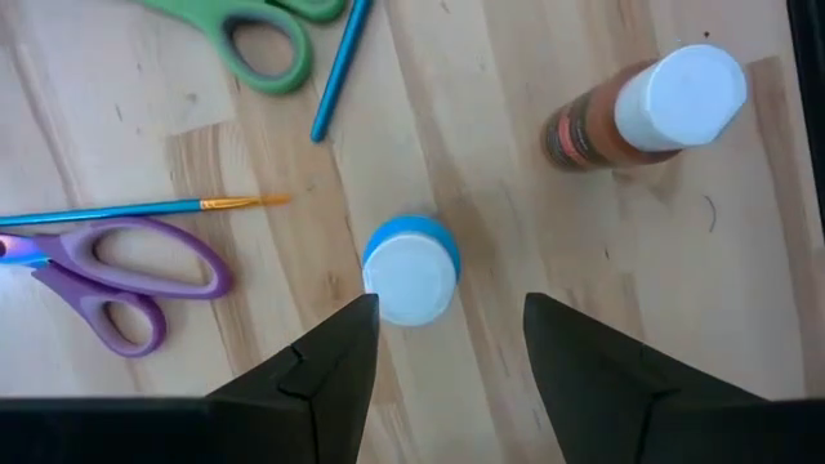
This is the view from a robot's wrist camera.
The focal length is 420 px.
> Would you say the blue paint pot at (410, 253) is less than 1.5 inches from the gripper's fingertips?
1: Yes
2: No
1: Yes
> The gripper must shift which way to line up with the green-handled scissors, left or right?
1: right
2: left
2: left
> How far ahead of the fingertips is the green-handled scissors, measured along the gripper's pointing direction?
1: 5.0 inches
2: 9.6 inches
1: 5.0 inches
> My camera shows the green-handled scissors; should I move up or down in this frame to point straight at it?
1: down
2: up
2: up
